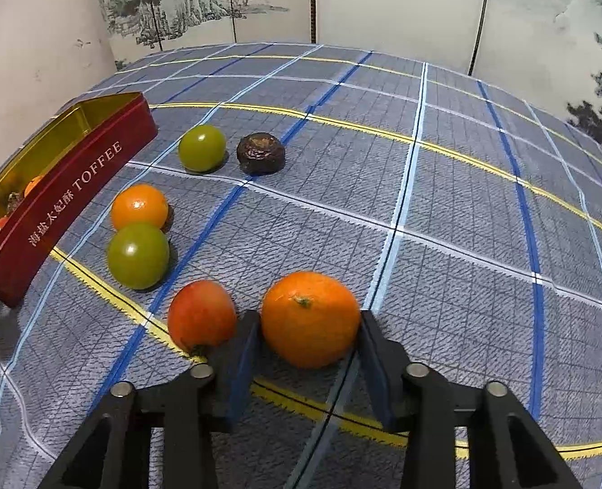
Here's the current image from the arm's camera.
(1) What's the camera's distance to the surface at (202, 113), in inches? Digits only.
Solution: 10.5
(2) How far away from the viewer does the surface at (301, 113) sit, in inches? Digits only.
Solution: 9.9
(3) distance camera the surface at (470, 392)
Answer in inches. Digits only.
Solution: 2.5
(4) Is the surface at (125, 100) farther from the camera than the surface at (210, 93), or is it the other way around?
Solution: surface at (210, 93)
